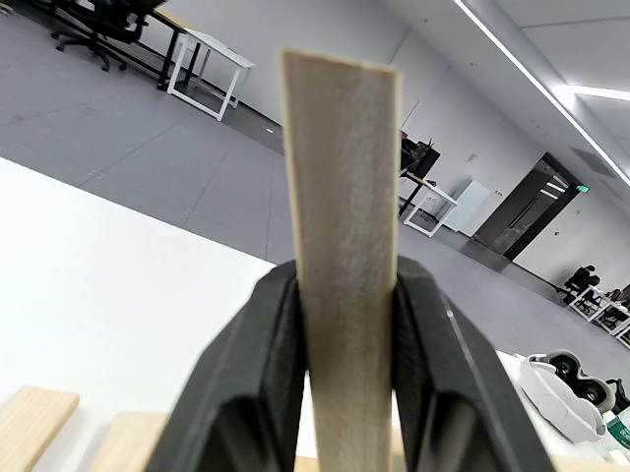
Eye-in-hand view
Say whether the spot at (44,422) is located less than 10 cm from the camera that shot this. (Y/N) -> N
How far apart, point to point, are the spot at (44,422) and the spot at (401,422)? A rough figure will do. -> Estimated: 28 cm.
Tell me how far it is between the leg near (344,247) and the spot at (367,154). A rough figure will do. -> Looks like 2 cm.
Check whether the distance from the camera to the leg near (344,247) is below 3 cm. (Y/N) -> N
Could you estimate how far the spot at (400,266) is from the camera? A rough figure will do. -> 8 cm or so.
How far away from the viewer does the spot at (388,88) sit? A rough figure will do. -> That's 6 cm.
